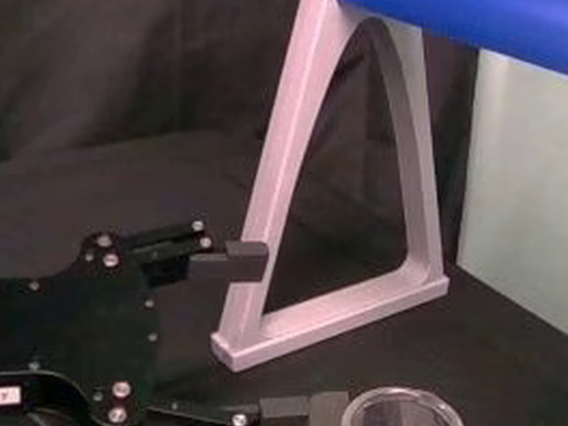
The spot at column 186, row 22 and the spot at column 476, row 379: which one is nearer to the camera?
The spot at column 476, row 379.
How much extra distance from the camera does the spot at column 538, row 278 have compared with the spot at column 325, row 52?
530 millimetres.
Kindly provide the distance between the spot at column 199, row 257 and the spot at column 476, row 379.
215 millimetres.
Measure the straight-line distance from the spot at column 538, row 278 to the spot at column 222, row 392.
590 millimetres.
What's the distance from my viewpoint to the spot at column 222, row 392?
485 millimetres.
How far off is the spot at column 317, row 136 from whoever took this picture?
902 millimetres.
Please report the distance between the lens and the spot at column 199, row 257.
365 millimetres.
What is the true 3D distance from the spot at column 325, row 52 to the spot at column 186, row 22?
349 millimetres.
